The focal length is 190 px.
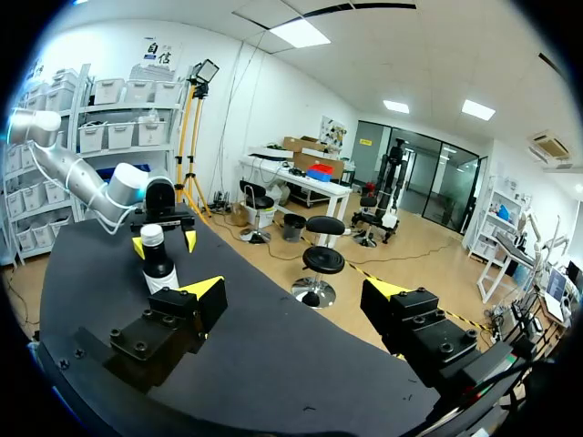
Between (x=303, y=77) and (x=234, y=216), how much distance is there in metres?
2.830

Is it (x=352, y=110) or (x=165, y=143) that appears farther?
(x=352, y=110)

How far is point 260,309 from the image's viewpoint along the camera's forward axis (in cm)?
38.5

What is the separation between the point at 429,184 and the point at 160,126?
5642mm

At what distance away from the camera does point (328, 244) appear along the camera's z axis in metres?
2.070

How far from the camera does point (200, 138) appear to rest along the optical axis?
84.34 inches

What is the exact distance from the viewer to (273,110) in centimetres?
282.1

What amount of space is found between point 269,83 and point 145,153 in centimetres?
211.3

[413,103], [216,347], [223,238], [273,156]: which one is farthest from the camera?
[413,103]

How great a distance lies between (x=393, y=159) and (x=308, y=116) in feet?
6.335

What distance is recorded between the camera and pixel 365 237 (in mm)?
2546

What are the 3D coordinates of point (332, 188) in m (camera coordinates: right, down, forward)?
(0.364, -0.250, 1.846)

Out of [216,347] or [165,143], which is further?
[165,143]

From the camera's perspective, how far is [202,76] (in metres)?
1.306

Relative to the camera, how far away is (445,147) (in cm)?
370.5

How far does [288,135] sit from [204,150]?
1.612 metres

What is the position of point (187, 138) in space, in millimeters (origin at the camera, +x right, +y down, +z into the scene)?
(-1303, -908, 1914)

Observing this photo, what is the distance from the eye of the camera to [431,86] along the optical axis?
75.09 inches

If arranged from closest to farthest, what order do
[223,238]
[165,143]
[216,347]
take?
1. [216,347]
2. [165,143]
3. [223,238]

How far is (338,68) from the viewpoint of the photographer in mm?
2479

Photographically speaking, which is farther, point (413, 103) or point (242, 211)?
point (413, 103)

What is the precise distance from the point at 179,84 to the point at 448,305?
11.805ft

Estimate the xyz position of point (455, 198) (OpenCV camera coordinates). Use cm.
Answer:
(423.7, -41.1, 379.3)
